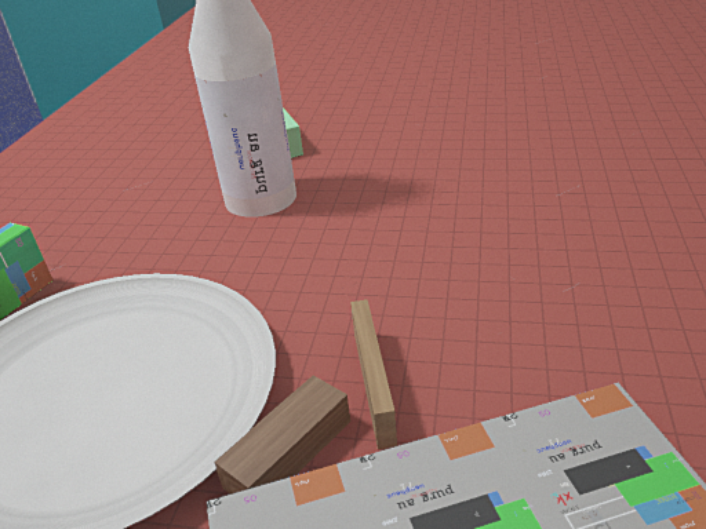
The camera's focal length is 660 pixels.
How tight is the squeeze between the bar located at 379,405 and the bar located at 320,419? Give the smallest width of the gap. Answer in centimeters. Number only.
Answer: 1
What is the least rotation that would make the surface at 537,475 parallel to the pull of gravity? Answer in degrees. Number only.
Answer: 90
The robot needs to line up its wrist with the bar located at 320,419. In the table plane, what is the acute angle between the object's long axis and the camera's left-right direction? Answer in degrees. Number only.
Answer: 50
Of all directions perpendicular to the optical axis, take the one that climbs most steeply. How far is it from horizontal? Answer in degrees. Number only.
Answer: 54
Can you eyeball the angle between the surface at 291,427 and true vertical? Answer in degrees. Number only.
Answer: 90
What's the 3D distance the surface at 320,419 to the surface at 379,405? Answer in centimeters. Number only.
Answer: 3
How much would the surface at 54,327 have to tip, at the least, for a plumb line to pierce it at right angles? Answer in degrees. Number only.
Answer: 18
